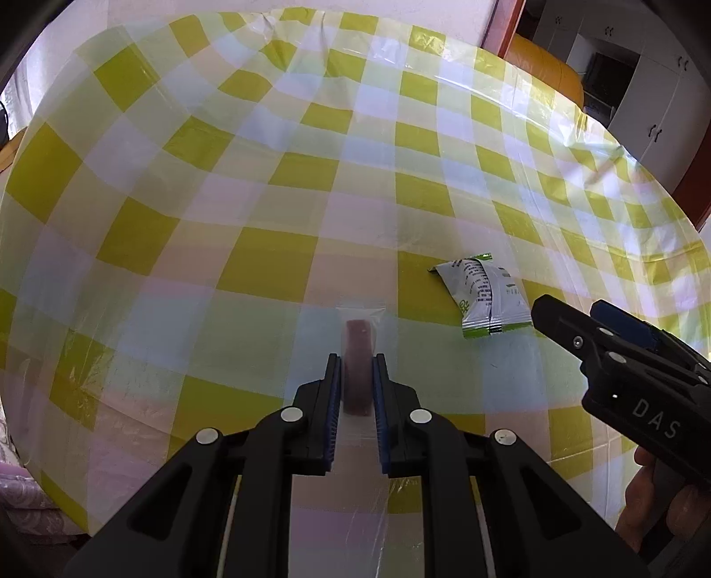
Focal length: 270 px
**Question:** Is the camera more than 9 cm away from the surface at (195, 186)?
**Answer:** Yep.

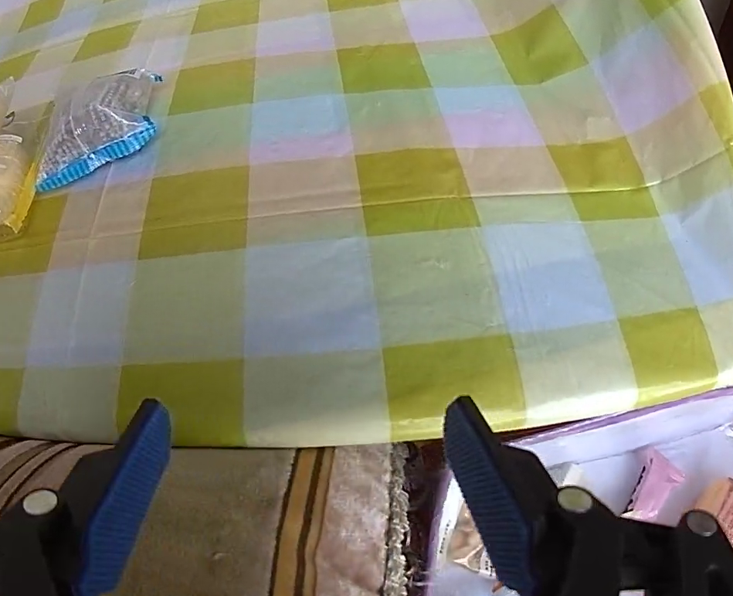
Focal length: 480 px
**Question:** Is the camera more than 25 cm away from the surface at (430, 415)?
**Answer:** Nope.

